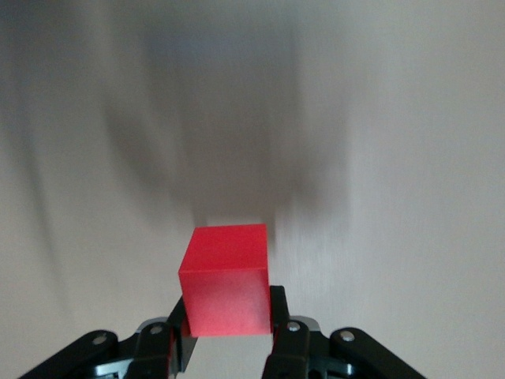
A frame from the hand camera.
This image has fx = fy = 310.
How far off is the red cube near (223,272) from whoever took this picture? 11.8 cm
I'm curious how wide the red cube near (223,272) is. 3.5 cm
